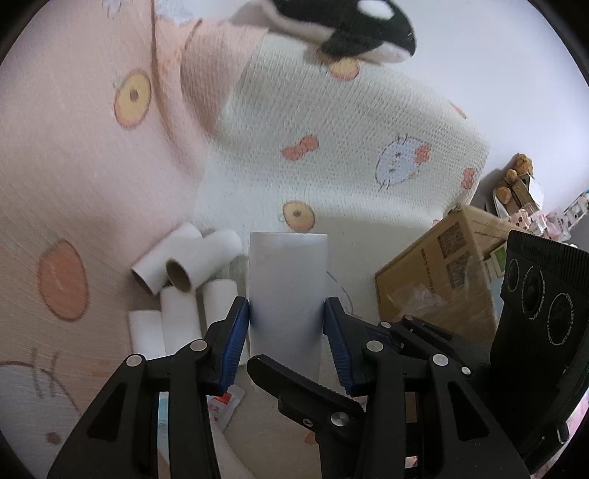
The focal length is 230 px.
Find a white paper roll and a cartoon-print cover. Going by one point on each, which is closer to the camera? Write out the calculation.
White paper roll: at (288, 290), depth ≈ 10.7 cm
Cartoon-print cover: at (331, 140), depth ≈ 32.5 cm
Compare the depths: 10.7 < 32.5
Answer: white paper roll
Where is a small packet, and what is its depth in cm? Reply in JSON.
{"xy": [224, 405], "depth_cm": 22.5}
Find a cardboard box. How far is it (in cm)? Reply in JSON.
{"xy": [437, 279], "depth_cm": 21.7}
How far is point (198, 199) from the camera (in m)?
0.336
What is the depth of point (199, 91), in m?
0.219
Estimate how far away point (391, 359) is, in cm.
6.8
